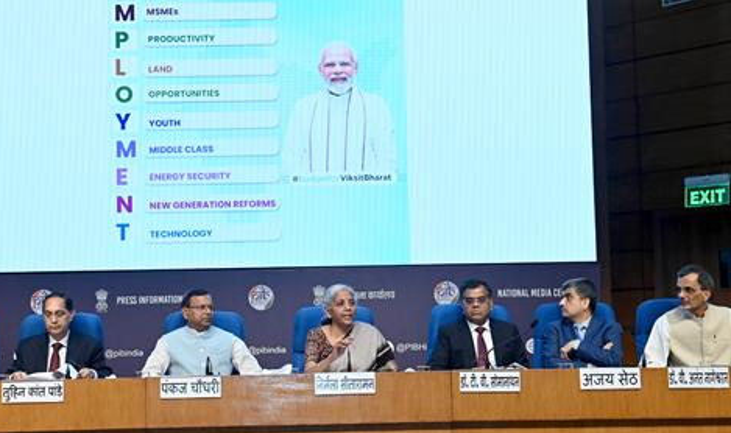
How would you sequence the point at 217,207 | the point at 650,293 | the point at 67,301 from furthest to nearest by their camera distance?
the point at 650,293
the point at 217,207
the point at 67,301

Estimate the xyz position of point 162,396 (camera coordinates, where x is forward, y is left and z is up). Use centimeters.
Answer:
(496, 82, -73)

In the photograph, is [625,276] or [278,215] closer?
[278,215]

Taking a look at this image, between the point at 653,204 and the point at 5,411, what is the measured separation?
558cm

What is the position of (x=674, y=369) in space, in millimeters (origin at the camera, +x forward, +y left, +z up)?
(5101, -1255, -625)

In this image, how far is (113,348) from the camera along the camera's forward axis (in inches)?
303

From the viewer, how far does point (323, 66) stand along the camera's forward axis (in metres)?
7.87

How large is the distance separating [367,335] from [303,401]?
0.72 metres

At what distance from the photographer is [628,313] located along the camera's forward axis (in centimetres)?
911

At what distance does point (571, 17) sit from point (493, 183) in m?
1.19

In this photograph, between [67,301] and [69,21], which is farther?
[69,21]

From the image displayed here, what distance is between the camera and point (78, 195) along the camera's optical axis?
25.2ft

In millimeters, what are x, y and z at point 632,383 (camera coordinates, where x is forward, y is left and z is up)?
(5066, -1078, -678)

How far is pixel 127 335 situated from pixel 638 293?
3.77 m

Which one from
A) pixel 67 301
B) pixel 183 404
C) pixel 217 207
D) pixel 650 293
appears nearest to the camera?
pixel 183 404

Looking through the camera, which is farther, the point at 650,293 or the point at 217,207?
the point at 650,293

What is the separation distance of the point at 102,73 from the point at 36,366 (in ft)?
7.92

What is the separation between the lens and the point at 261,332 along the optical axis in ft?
25.4

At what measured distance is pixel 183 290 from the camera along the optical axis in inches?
303

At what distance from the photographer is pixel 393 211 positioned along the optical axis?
782cm

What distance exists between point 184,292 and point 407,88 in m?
1.92

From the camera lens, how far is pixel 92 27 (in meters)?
7.78

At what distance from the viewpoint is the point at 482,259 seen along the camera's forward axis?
7.82 meters
